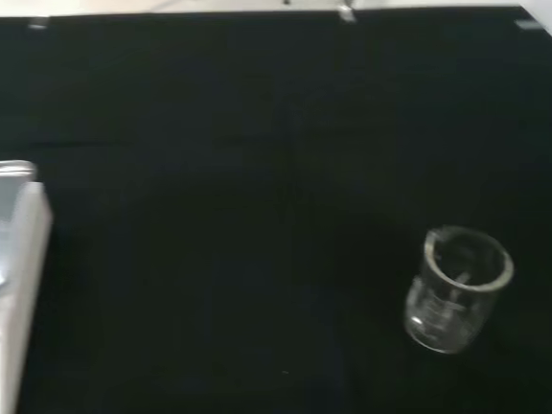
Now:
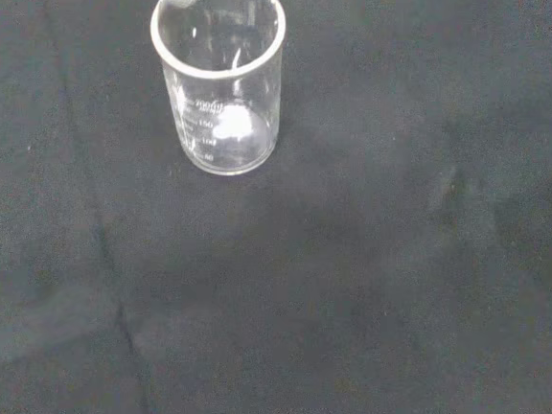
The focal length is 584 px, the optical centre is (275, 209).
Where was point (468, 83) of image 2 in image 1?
out of view
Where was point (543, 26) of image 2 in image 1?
out of view
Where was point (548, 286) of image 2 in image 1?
out of view
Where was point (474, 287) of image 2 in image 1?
out of view
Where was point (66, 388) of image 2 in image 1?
out of view
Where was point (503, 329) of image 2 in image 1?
out of view
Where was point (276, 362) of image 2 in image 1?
out of view
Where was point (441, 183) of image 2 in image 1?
out of view
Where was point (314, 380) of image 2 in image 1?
out of view
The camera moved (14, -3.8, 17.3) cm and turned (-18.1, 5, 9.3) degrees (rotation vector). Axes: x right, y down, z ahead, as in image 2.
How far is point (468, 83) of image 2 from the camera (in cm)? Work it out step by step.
Same point in image 1: out of view, so can't triangulate
Depth ≈ 41.4 cm
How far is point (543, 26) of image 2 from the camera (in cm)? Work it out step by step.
Same point in image 1: out of view, so can't triangulate
Depth ≈ 44.3 cm
